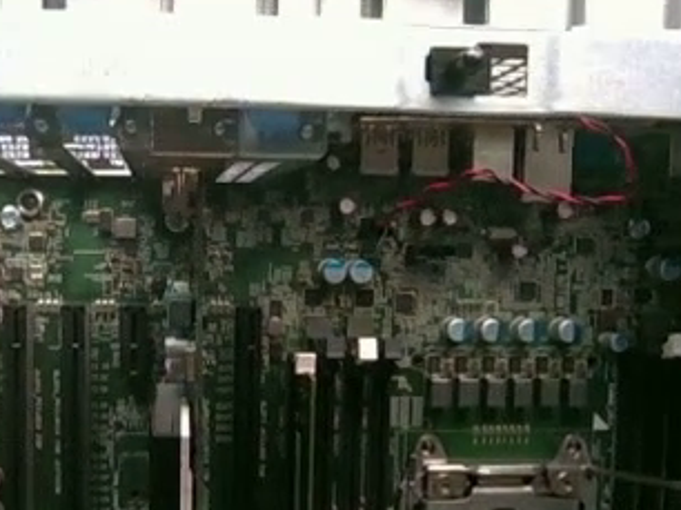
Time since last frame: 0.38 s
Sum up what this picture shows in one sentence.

It shows the inside of a computer, with a green circuit board full of electronic parts below a pale metal panel.

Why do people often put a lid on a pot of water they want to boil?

The lid traps heat, so the water boils sooner.

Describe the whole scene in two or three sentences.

The view looks into an open computer case, where a green circuit board is crowded with chips, capacitors and long dark slots. A pale metal panel runs across the top, with a small black part fixed to it. A twisted red and black wire loops across the board near the connectors, and a metal bracket sits at the bottom right.

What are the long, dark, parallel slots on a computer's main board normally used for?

Plugging in memory or expansion cards

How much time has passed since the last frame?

0.38 s

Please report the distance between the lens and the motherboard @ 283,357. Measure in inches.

12.5 in

